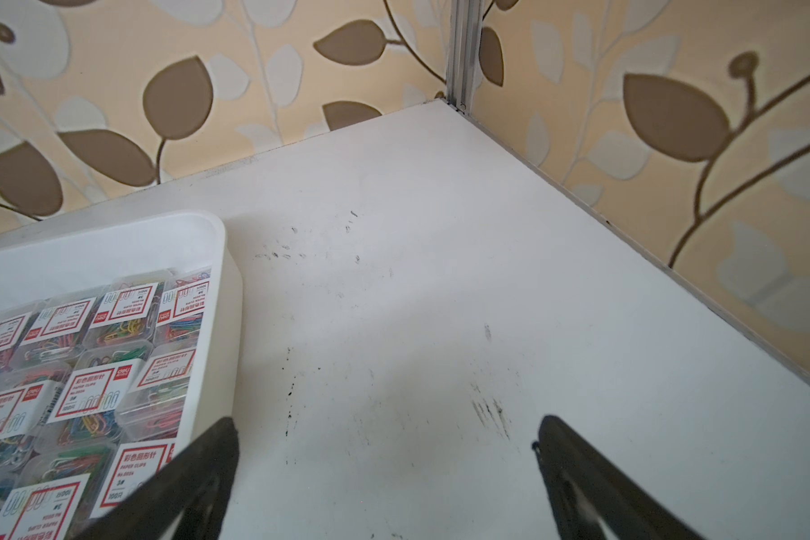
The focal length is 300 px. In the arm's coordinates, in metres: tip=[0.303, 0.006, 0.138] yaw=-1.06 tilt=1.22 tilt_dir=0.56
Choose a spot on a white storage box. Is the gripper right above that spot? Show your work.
White storage box: at (43, 274)
Where the gripper would land: (410, 501)
Gap right in the image: about -0.316 m
Gap up in the image: about 0.145 m
Image right, in the arm's axes = (cos(yaw), sin(yaw)) = (cos(-1.06), sin(-1.06)) = (0.489, -0.872)
Image up, in the arm's axes = (-sin(yaw), cos(yaw)) = (0.872, 0.489)
Move = gap right * image right + gap up * image up = -0.316 * (0.489, -0.872) + 0.145 * (0.872, 0.489) = (-0.028, 0.346) m
New position = tip + move = (0.303, 0.006) + (-0.028, 0.346) = (0.275, 0.352) m
Distance to move = sqrt((-0.028)^2 + 0.346^2) = 0.347 m
Lined up (within 0.02 m)? 0.347 >= 0.02, so no
